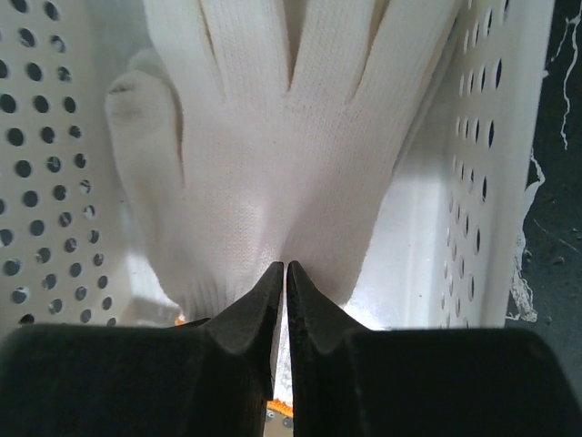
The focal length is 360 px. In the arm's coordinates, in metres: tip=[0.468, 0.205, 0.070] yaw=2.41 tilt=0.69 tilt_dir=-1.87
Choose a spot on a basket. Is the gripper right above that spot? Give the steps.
Basket: pixel (437, 270)
Where the gripper would land: (293, 261)
Error right in the picture ≈ 0.062 m
Error up in the picture ≈ -0.009 m
Picture right, in the arm's axes = (cos(yaw), sin(yaw)) = (cos(2.41), sin(2.41)) = (-0.744, 0.668)
Picture up, in the arm's axes = (-sin(yaw), cos(yaw)) = (-0.668, -0.744)
Move = error right × picture right + error up × picture up = 0.062 × (-0.744, 0.668) + (-0.009) × (-0.668, -0.744) = (-0.040, 0.048) m
Target = tip + move = (0.468, 0.205) + (-0.040, 0.048) = (0.428, 0.253) m
Distance to move = √((-0.040)² + 0.048²) = 0.062 m
Lined up (within 0.02 m)? 0.062 ≥ 0.02, so no
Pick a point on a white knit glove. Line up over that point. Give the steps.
White knit glove: pixel (269, 168)
Where the gripper would land: (293, 261)
Error right in the picture ≈ -0.014 m
Error up in the picture ≈ 0.040 m
Picture right, in the arm's axes = (cos(yaw), sin(yaw)) = (cos(2.41), sin(2.41)) = (-0.744, 0.668)
Picture up, in the arm's axes = (-sin(yaw), cos(yaw)) = (-0.668, -0.744)
Move = error right × picture right + error up × picture up = -0.014 × (-0.744, 0.668) + 0.040 × (-0.668, -0.744) = (-0.016, -0.039) m
Target = tip + move = (0.468, 0.205) + (-0.016, -0.039) = (0.452, 0.166) m
Distance to move = √((-0.016)² + (-0.039)²) = 0.042 m
Lined up before moving (within 0.02 m)? 0.042 ≥ 0.02, so no
